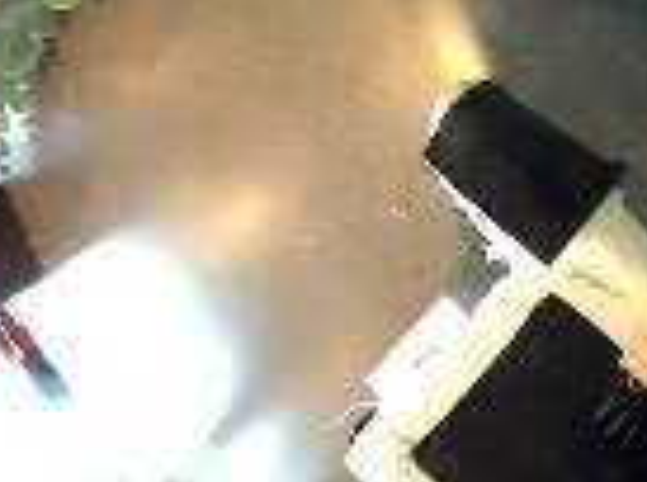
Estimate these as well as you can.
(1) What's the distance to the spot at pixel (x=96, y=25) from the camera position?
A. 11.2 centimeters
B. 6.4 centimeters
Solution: A
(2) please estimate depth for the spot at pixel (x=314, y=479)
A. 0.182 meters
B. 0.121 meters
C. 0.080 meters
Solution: A
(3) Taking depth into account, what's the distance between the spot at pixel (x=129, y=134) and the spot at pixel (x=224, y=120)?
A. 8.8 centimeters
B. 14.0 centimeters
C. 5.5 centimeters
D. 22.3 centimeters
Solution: C
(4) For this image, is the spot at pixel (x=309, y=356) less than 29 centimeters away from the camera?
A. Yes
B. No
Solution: A
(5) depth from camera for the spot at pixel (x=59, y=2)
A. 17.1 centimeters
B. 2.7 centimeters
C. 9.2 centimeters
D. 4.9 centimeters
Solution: C
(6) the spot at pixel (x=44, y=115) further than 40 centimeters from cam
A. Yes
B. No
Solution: B
